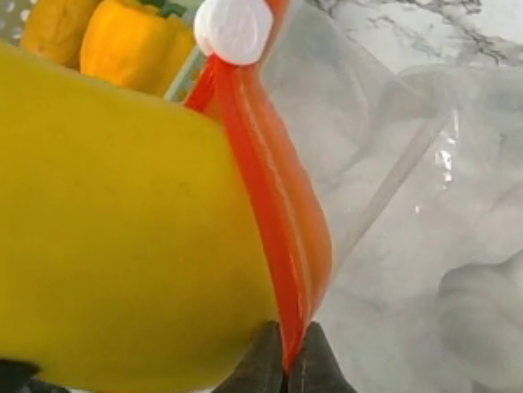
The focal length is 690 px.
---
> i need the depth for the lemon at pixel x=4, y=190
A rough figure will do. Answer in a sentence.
The camera is separated from the lemon at pixel x=4, y=190 by 105 mm.
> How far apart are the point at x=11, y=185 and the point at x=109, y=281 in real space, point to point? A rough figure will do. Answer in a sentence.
Measured in 3D, the distance from the point at x=11, y=185 to the point at x=109, y=281 is 23 mm.
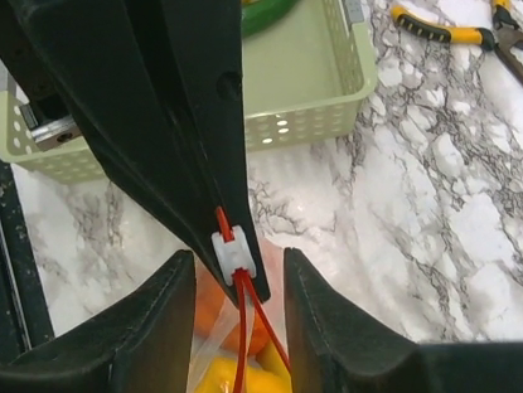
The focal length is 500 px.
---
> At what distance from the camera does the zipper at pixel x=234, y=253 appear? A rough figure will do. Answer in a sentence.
The distance from the camera to the zipper at pixel x=234, y=253 is 150 mm.
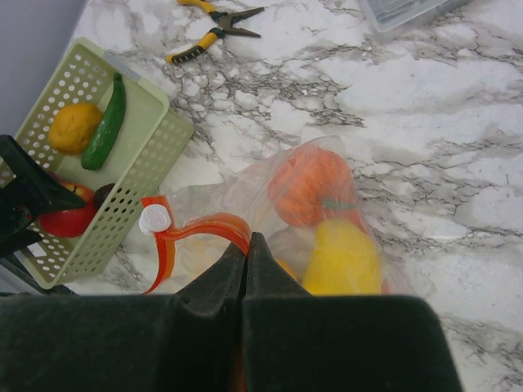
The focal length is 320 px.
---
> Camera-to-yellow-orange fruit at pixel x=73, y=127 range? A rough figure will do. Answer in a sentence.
Measured from the camera, the yellow-orange fruit at pixel x=73, y=127 is 467 mm away.
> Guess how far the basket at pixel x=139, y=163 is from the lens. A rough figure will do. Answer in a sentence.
Looking through the camera, the basket at pixel x=139, y=163 is about 402 mm away.
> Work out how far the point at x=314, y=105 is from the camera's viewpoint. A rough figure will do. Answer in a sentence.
From the viewpoint of this photo, the point at x=314, y=105 is 414 mm away.
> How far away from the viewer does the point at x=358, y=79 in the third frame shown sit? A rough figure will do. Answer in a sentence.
The point at x=358, y=79 in the third frame shown sits 400 mm from the camera.
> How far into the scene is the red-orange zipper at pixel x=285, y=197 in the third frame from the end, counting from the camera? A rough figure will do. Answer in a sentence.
The z-distance from the camera to the red-orange zipper at pixel x=285, y=197 in the third frame from the end is 133 mm.
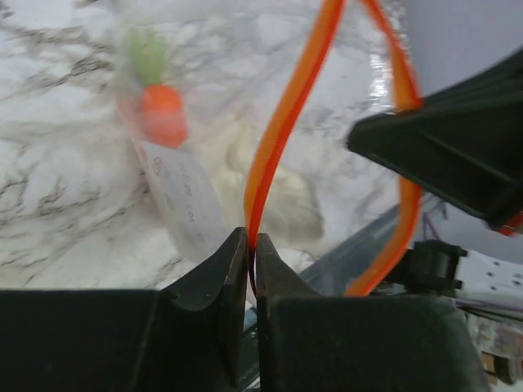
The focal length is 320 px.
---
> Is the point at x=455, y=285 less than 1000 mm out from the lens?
Yes
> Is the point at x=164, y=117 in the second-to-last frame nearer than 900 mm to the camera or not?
Yes
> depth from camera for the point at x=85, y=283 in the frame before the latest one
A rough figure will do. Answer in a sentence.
The camera sees the point at x=85, y=283 in the frame before the latest one at a depth of 491 mm.
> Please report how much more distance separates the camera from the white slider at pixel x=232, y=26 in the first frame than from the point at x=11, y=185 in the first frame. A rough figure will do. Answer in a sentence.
Compared with the point at x=11, y=185 in the first frame, the white slider at pixel x=232, y=26 in the first frame is farther from the lens by 38 mm.
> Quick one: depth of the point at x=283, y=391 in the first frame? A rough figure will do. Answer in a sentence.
From the lens, the point at x=283, y=391 in the first frame is about 101 mm away.
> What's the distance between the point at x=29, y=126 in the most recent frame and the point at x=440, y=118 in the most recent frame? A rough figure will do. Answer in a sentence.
The estimated distance from the point at x=440, y=118 in the most recent frame to the point at x=29, y=126 in the most recent frame is 297 mm.
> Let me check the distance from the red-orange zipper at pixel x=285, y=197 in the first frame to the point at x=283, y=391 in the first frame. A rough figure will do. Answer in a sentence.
The 3D distance between the red-orange zipper at pixel x=285, y=197 in the first frame and the point at x=283, y=391 in the first frame comes to 43 mm.
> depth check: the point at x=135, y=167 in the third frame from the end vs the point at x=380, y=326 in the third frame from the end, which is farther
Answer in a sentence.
Seen from the camera, of the point at x=135, y=167 in the third frame from the end and the point at x=380, y=326 in the third frame from the end the further one is the point at x=135, y=167 in the third frame from the end.
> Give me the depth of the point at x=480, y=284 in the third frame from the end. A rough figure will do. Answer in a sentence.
The distance between the camera and the point at x=480, y=284 in the third frame from the end comes out to 387 mm.
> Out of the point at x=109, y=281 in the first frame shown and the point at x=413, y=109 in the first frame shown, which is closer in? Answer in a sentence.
Checking the point at x=109, y=281 in the first frame shown against the point at x=413, y=109 in the first frame shown, the one with less depth is the point at x=109, y=281 in the first frame shown.
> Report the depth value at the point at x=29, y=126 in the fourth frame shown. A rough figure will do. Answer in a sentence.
The depth of the point at x=29, y=126 in the fourth frame shown is 259 mm.
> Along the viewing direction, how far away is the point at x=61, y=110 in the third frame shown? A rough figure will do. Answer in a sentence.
Along the camera's viewing axis, the point at x=61, y=110 in the third frame shown is 473 mm out.
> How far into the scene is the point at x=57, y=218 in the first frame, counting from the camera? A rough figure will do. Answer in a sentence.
The range from the camera to the point at x=57, y=218 in the first frame is 110 mm.
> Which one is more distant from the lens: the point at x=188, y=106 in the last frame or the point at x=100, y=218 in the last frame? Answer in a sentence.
Comparing the point at x=188, y=106 in the last frame with the point at x=100, y=218 in the last frame, the object at greater depth is the point at x=188, y=106 in the last frame.
